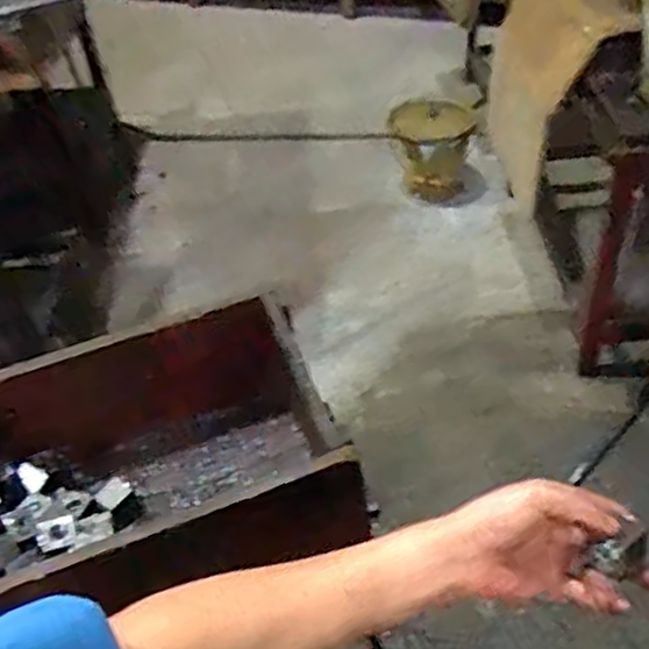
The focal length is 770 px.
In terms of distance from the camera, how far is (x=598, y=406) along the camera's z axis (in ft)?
5.80

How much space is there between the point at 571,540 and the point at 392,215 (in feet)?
6.50

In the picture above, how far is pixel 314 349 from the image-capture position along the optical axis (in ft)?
6.37

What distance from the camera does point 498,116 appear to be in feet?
6.65

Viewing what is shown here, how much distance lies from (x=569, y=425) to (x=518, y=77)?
0.81 m

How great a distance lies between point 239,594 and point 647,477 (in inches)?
54.05

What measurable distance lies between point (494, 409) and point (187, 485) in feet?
3.93

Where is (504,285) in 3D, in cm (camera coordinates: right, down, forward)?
(49.5, -10.3, 204.4)

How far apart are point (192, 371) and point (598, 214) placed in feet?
4.80

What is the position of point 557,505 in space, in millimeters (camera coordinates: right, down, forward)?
(146, 113, 462)

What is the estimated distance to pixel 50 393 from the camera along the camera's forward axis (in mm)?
762

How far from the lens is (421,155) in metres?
2.31

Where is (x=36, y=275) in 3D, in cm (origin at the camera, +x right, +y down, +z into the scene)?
(-77.4, -13.2, 218.7)

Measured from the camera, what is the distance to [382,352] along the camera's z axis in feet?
6.25

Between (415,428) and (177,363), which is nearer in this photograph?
(177,363)

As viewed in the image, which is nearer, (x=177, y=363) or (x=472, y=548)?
(x=472, y=548)

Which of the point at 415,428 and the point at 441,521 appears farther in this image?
the point at 415,428

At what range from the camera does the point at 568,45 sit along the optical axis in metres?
1.45

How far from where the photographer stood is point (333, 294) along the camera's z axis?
2.23 metres

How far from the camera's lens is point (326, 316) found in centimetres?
206.4

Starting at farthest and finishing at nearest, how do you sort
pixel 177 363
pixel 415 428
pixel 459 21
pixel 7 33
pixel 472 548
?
pixel 459 21 > pixel 415 428 > pixel 7 33 > pixel 177 363 > pixel 472 548

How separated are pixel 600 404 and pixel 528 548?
140.4cm

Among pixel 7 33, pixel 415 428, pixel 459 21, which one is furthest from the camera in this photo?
pixel 459 21
